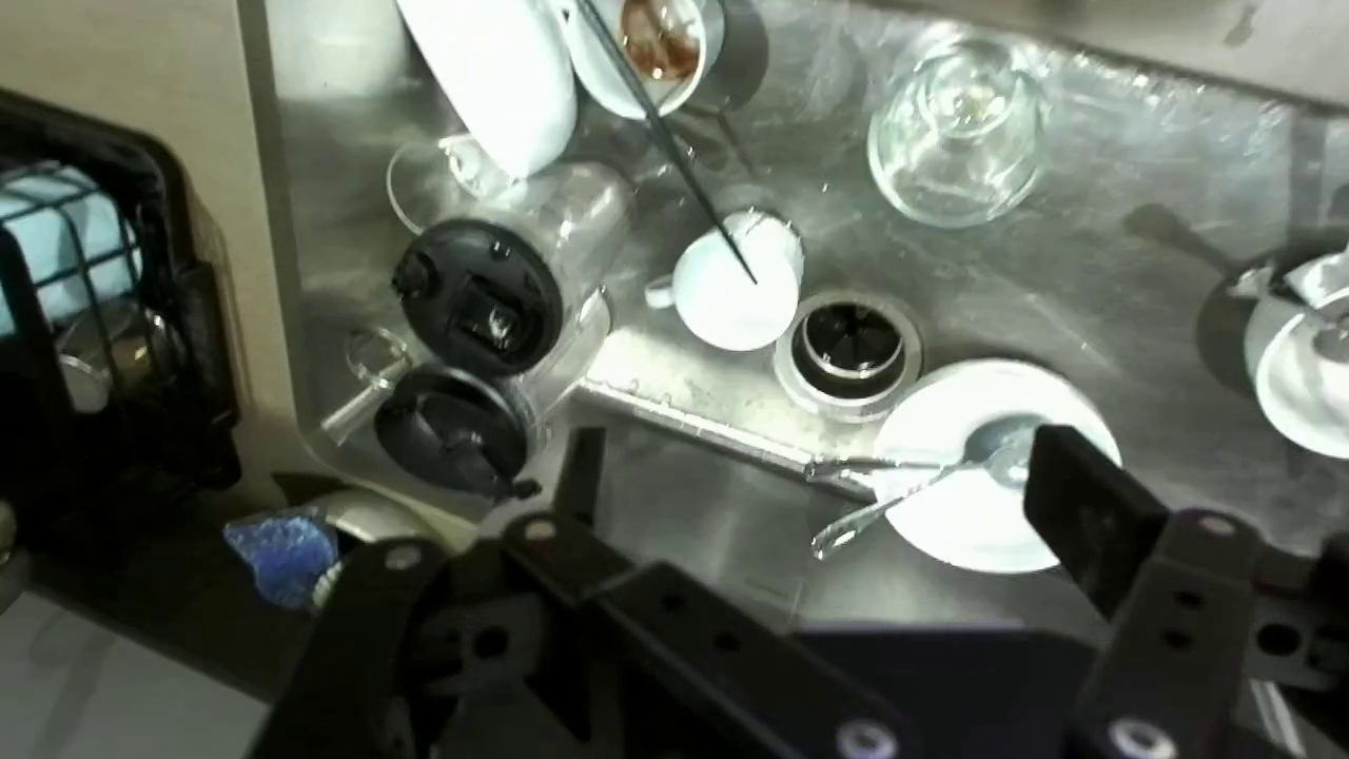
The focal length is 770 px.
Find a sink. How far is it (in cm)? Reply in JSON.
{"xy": [1108, 317], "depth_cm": 54.5}
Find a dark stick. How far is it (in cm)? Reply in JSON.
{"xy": [685, 173], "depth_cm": 55.9}
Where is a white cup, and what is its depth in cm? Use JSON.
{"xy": [722, 312], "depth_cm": 55.6}
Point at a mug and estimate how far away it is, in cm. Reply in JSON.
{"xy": [711, 47], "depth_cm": 50.4}
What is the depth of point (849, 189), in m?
0.560
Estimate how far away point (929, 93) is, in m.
0.458
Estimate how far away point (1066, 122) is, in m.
0.493
